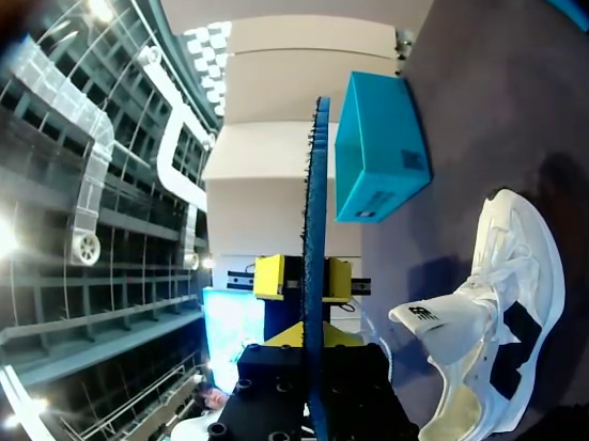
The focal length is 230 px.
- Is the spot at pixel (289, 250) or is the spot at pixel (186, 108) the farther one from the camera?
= spot at pixel (186, 108)
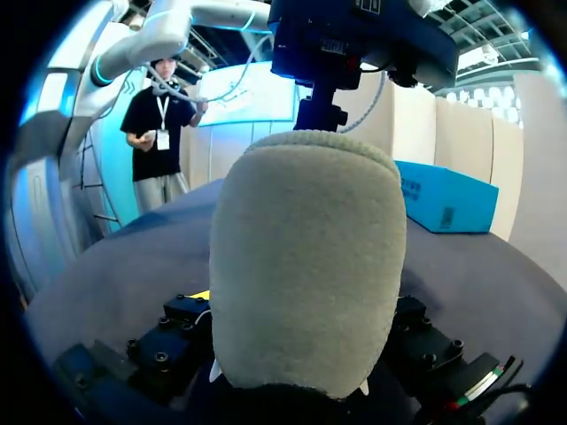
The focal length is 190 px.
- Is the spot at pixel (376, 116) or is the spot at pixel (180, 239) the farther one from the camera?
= spot at pixel (376, 116)
